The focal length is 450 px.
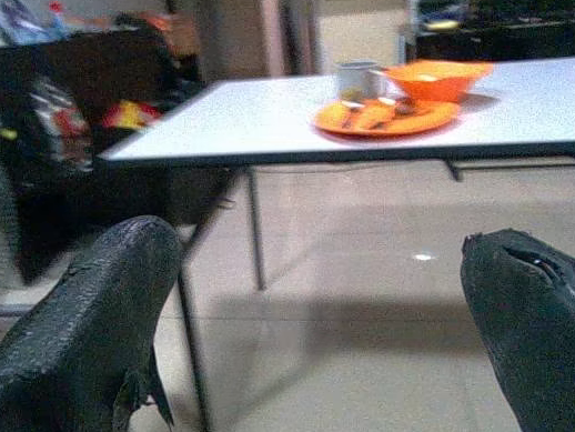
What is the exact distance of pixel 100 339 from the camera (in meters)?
0.065

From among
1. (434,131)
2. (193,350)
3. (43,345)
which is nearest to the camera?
(43,345)

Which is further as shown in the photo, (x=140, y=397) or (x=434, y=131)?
(x=434, y=131)

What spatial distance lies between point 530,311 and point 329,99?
850 millimetres

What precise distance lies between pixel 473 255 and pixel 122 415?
0.232 feet

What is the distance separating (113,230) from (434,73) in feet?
2.741

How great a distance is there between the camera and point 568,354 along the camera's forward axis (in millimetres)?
69

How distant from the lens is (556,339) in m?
0.072

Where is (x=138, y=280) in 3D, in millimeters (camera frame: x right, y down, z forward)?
(-26, 11, 78)

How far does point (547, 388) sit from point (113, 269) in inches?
2.80

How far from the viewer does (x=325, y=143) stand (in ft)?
2.184

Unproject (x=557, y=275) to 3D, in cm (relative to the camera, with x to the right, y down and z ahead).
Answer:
(4.3, 1.0, 7.3)

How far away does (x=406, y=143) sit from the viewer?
622mm

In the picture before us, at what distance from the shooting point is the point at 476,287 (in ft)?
0.307

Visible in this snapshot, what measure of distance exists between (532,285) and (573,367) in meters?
0.014

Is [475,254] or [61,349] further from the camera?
[475,254]

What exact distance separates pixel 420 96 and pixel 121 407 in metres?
0.777

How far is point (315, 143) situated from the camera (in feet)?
2.201

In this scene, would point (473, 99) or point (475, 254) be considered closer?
point (475, 254)

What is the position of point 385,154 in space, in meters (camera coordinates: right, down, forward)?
(0.135, -0.085, 0.626)

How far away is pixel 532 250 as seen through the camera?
77mm

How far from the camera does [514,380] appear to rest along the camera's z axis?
3.10 inches

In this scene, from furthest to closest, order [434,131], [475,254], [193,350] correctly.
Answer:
[193,350] → [434,131] → [475,254]
